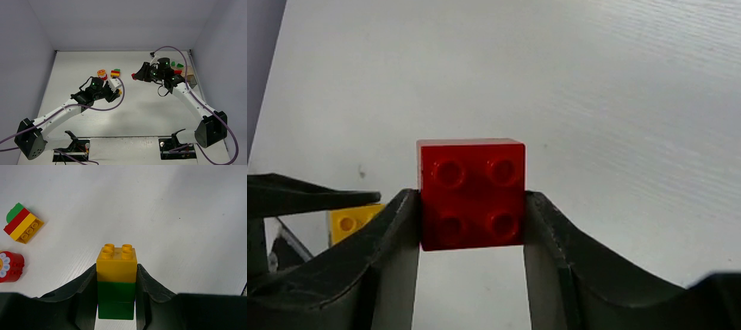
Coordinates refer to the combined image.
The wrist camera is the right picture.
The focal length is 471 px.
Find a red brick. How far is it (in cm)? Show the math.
Location: (472, 191)
Edge pixels: (470, 141), (473, 247)
Apparent size = √((473 − 470)² + (247 − 141)²) = 106 px
Actual size ≈ 3.2 cm
Depth = focal length × actual size ÷ apparent size = 471 × 3.2 ÷ 106 = 14.2 cm
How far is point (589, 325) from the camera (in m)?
0.061
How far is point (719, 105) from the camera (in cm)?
30.4
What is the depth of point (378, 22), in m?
0.548
